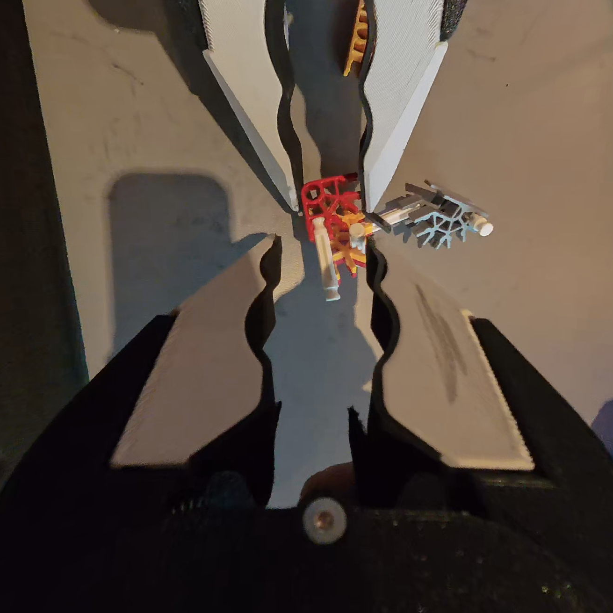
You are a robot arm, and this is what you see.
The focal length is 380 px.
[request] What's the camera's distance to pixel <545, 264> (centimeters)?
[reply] 19.1 centimeters
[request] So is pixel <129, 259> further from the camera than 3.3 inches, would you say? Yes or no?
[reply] Yes
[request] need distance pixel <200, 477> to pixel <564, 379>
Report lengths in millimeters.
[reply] 204 millimeters
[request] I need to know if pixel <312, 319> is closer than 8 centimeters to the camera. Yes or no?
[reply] No
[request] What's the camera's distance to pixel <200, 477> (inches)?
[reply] 2.6 inches
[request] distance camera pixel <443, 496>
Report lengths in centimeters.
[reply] 5.9 centimeters
